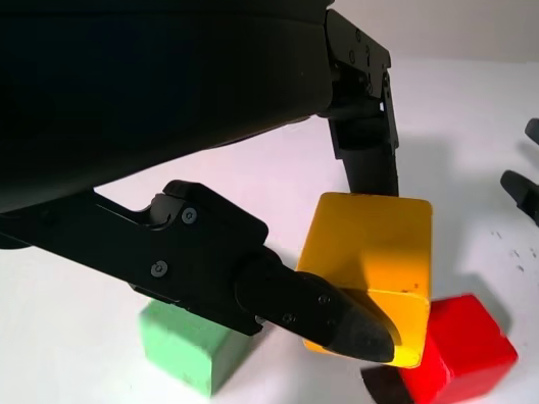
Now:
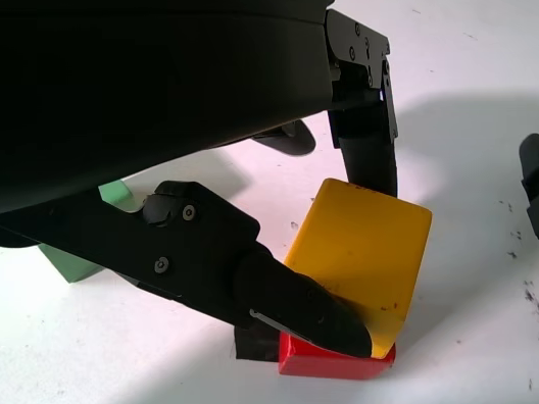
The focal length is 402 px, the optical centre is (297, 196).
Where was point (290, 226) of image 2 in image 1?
hidden
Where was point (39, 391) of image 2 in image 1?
out of view
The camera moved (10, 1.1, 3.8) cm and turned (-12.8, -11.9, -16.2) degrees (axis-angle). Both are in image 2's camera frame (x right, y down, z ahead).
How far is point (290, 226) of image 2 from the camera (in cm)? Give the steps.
Match in image 1: hidden, so can't triangulate
Estimated depth: about 26.4 cm
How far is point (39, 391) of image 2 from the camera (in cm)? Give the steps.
Match in image 1: out of view, so can't triangulate
Estimated depth: about 19.4 cm
